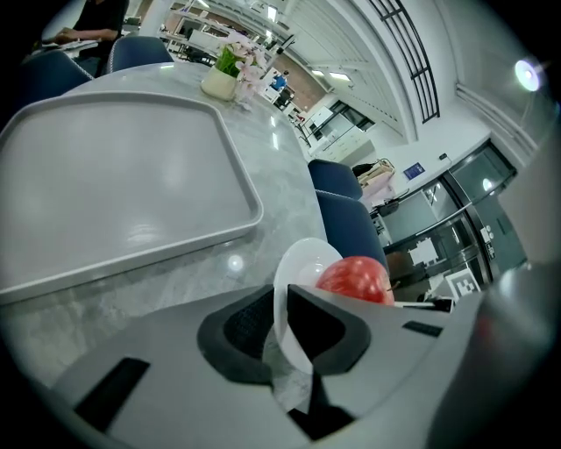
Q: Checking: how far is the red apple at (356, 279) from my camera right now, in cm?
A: About 10 centimetres.
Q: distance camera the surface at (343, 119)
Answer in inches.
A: About 151 inches.
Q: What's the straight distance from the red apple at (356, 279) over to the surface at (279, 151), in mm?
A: About 361 millimetres.
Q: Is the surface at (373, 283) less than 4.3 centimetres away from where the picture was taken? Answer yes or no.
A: No.
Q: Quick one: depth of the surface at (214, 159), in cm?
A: About 16 centimetres.
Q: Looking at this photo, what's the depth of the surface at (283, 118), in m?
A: About 0.61 metres.
